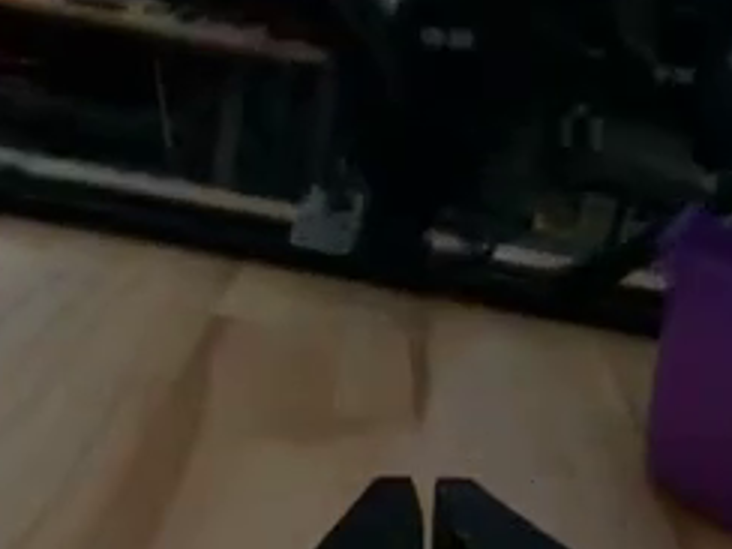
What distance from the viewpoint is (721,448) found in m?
0.483

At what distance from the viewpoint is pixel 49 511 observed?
406 millimetres

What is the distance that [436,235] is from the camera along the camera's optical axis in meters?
0.797

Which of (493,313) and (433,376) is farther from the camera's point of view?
(493,313)

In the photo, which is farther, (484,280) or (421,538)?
(484,280)

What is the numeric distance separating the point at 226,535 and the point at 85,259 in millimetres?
343

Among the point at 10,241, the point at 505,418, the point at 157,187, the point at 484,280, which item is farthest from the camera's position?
the point at 157,187

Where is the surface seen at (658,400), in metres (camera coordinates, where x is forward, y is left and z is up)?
(0.524, -0.158, -0.069)

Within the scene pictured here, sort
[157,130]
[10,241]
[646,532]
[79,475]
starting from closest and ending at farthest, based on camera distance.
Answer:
[79,475]
[646,532]
[10,241]
[157,130]

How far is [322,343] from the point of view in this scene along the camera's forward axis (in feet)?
2.081

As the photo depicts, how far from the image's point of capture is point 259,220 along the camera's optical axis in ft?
2.696

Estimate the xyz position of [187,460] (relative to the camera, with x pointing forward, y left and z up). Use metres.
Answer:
(0.468, 0.087, -0.091)

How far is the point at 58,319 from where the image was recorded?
59.4cm

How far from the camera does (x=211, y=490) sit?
1.461 feet

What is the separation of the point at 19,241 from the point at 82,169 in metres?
0.190

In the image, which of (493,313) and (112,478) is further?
(493,313)

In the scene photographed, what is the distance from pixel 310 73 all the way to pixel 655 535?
2.566 m

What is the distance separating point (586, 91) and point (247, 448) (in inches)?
10.78

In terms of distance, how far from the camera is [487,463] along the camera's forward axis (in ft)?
1.708

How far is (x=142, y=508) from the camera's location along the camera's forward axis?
0.422 m

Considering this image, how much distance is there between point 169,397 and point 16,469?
109 millimetres

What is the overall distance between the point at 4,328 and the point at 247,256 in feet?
0.773

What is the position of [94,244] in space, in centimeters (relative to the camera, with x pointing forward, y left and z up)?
(73.8, 20.6, 2.2)
